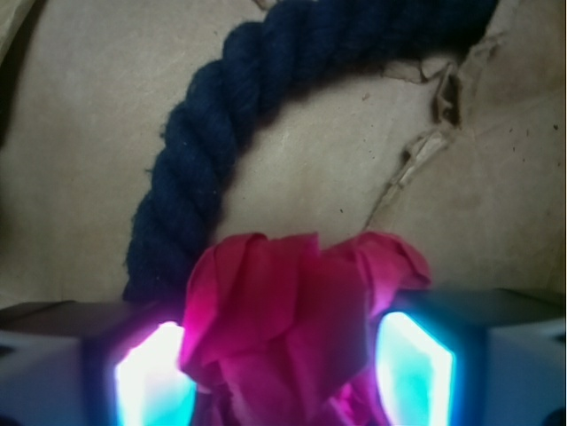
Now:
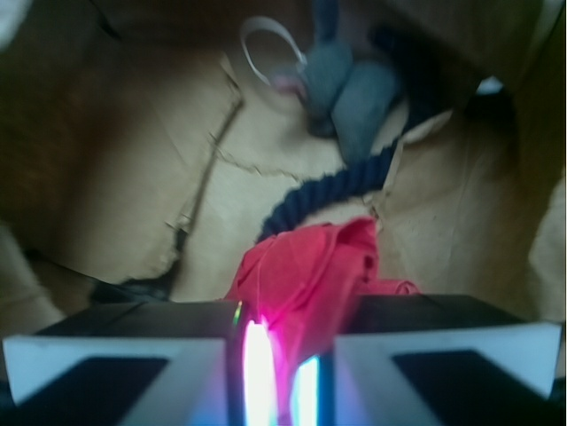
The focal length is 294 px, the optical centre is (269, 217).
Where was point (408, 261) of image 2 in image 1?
[495, 216]
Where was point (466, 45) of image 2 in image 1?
out of view
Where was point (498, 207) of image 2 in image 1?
out of view
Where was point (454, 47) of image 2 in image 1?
out of view
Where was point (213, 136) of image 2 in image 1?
out of view
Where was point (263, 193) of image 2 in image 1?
[175, 38]
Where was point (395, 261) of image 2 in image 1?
[470, 216]
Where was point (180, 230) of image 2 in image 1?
out of view
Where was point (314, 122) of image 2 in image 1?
out of view
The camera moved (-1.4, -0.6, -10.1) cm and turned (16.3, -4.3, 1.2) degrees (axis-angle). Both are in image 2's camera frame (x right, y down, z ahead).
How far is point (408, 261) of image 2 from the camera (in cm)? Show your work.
Same point in image 1: (495, 216)
Lens distortion: too large to triangulate
Depth ≈ 17.0 cm
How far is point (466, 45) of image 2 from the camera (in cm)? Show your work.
Same point in image 1: out of view, so can't triangulate
Depth ≈ 12.4 cm
